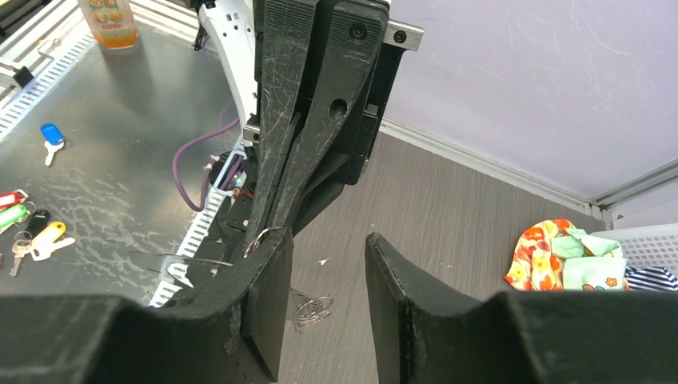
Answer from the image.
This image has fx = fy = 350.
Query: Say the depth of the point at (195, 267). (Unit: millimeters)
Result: 546 mm
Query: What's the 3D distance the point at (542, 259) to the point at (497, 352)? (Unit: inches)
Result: 28.8 in
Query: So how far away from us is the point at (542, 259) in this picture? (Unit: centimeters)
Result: 65.6 cm
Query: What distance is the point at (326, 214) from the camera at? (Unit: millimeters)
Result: 642 mm
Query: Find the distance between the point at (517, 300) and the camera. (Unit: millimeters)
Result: 34 mm
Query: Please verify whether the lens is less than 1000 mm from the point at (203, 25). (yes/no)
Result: yes
